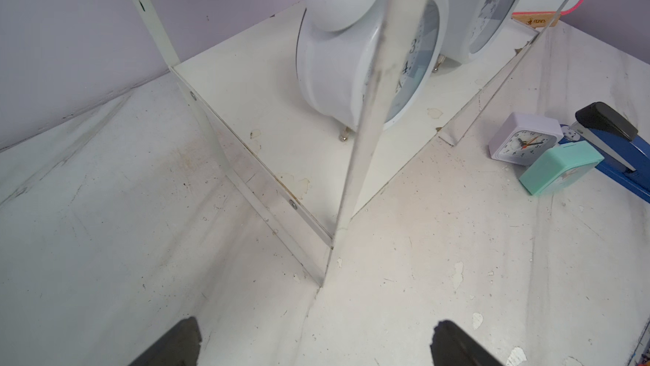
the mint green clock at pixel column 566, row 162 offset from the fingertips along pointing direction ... 22.2 cm
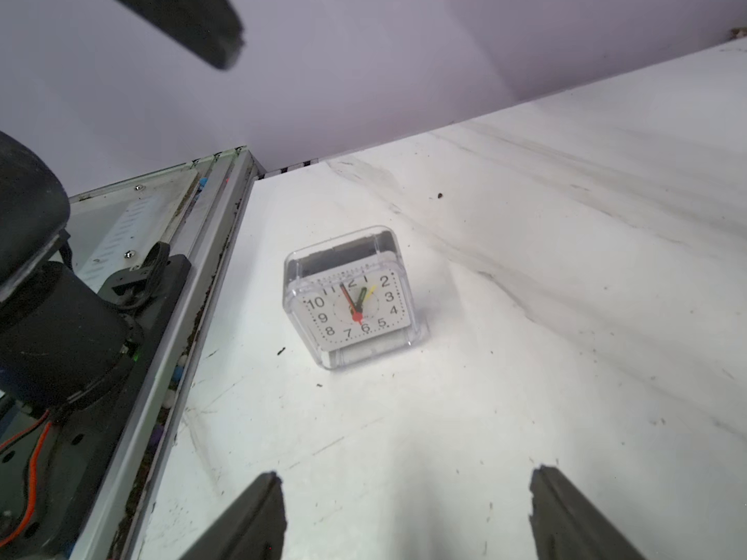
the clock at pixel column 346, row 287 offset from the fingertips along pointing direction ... 8.8 cm
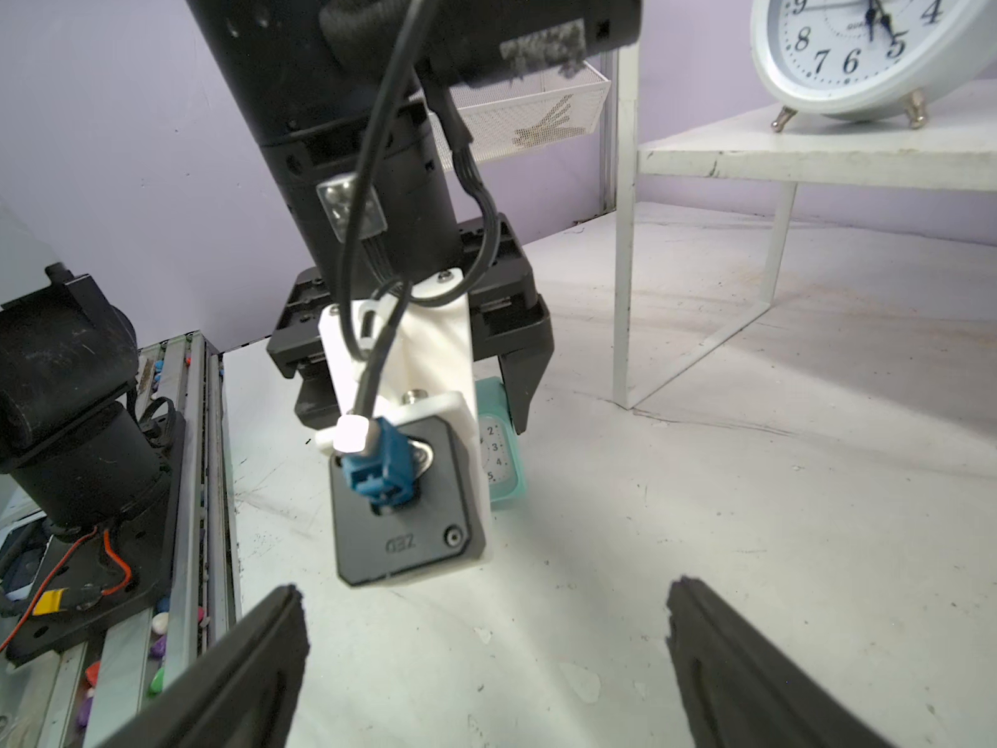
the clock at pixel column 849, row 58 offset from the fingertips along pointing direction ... 14.2 cm
